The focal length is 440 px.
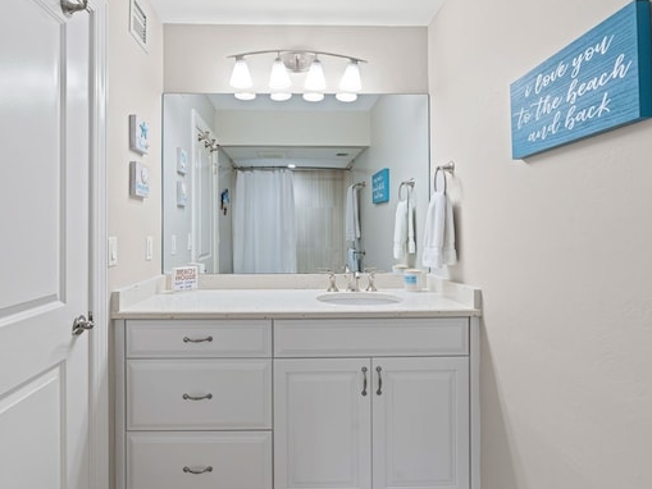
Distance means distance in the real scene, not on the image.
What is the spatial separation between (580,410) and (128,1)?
2.23m

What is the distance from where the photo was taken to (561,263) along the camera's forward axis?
1.29 m

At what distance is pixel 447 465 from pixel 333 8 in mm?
2193

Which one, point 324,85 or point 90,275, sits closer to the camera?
point 90,275

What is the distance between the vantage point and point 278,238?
2.49 m

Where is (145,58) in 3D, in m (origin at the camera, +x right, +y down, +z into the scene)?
(-0.87, -0.90, 2.04)

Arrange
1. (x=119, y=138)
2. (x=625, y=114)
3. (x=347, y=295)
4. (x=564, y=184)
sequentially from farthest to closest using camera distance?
(x=347, y=295), (x=119, y=138), (x=564, y=184), (x=625, y=114)

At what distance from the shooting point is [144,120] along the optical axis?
2.01 metres

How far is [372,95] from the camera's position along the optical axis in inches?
98.4

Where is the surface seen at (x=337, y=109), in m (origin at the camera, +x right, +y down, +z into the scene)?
(0.06, -0.77, 2.51)

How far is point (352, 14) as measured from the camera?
2308mm

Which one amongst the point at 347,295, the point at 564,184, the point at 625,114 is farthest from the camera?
the point at 347,295

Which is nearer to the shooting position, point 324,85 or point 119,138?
point 119,138

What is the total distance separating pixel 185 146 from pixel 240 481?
168 cm

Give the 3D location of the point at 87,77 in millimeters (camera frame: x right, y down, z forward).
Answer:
(-824, -578, 1448)

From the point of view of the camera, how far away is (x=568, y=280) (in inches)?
49.9

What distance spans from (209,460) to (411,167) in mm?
1756

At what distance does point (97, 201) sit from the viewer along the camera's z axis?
1501 millimetres

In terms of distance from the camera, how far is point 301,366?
1.78m

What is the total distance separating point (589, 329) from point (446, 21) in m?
1.65

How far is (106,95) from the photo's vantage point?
1.57m

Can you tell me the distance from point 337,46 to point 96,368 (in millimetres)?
2014

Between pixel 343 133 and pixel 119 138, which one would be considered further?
pixel 343 133
